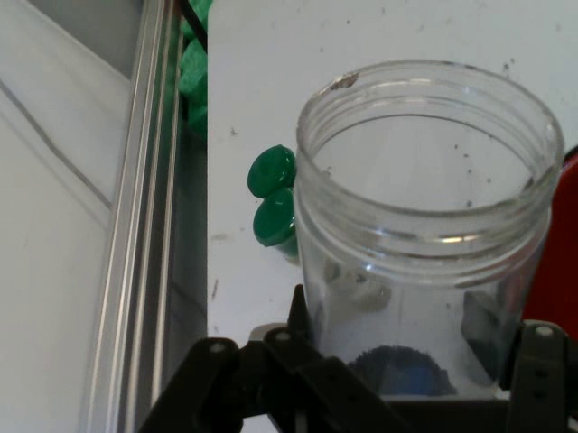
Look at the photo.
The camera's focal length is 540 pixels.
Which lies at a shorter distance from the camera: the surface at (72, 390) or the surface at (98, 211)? The surface at (72, 390)
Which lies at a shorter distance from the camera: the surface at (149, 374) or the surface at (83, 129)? The surface at (149, 374)
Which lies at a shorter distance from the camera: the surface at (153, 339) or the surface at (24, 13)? The surface at (153, 339)
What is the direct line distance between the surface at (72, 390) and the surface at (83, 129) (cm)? 36.4 centimetres
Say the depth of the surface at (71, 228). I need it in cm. 67.2 centimetres
